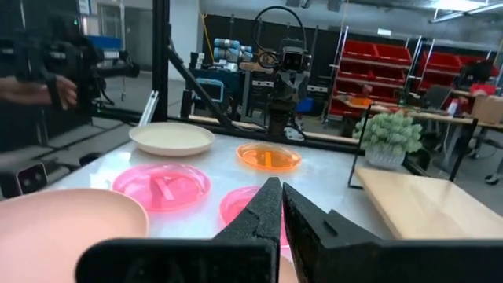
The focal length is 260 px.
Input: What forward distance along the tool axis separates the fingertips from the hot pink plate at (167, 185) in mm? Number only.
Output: 287
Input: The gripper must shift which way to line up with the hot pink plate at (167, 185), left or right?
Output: left
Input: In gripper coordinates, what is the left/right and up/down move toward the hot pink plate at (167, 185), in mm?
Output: left 157 and down 166
